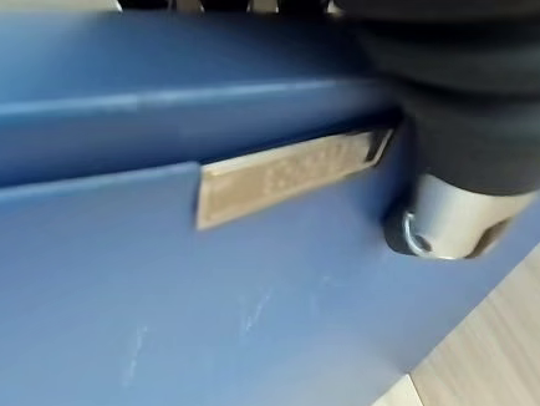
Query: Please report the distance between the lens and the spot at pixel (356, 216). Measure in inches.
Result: around 3.6 in
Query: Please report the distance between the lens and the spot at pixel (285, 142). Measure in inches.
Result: around 2.5 in
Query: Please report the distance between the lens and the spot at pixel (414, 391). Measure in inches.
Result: around 11.8 in
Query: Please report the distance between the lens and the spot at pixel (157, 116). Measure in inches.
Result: around 2.0 in
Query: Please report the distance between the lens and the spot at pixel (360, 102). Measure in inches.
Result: around 2.7 in
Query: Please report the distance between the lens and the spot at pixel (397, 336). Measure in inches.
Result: around 7.7 in
